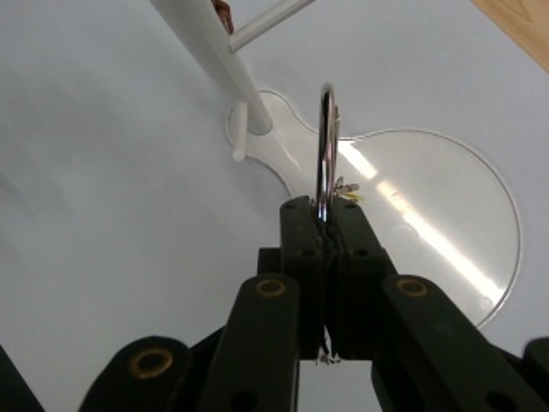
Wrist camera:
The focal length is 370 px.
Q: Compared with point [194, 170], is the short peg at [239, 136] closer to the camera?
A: yes
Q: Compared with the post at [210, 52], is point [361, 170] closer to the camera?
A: no
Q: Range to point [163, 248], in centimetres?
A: about 32.5 cm
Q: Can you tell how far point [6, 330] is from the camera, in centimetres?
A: about 34.6 cm
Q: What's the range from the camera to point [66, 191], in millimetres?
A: about 344 mm
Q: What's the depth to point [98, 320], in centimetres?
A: about 33.1 cm
